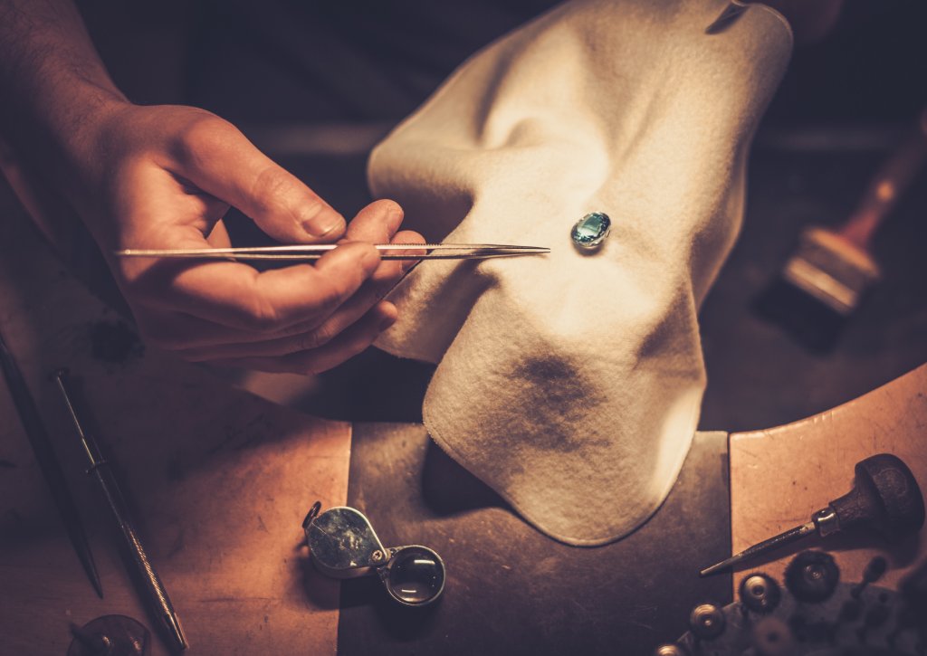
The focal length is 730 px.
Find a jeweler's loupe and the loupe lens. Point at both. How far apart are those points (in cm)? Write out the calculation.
Jeweler's loupe: at (369, 555), depth ~ 28.3 cm
Loupe lens: at (415, 575), depth ~ 28.5 cm
Gap in the image plane ~ 2.0 cm
Depth gap = 28.5 - 28.3 = 0.2 cm
Distance = sqrt(gap in the image plane**2 + depth gap**2) = sqrt(2.0**2 + 0.2**2) = 2.0 cm
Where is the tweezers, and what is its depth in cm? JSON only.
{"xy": [326, 247], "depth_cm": 26.1}
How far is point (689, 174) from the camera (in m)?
0.294
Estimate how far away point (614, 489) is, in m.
0.295
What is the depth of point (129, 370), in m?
0.324
